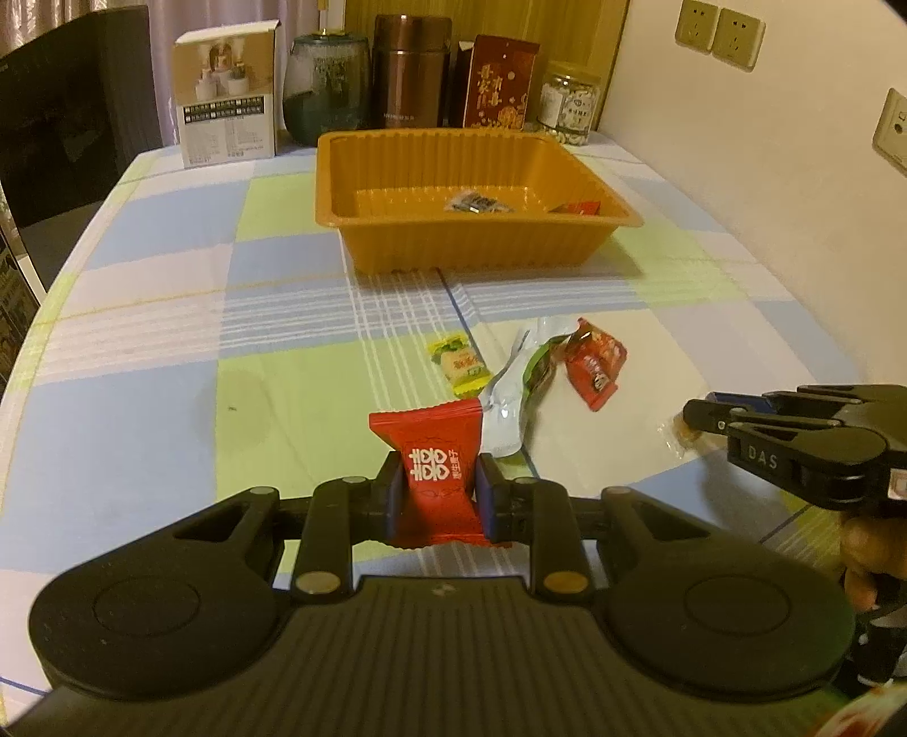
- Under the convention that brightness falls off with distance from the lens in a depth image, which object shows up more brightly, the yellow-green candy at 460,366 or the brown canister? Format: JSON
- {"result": "the yellow-green candy"}
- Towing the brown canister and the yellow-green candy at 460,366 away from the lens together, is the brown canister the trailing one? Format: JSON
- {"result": "no"}
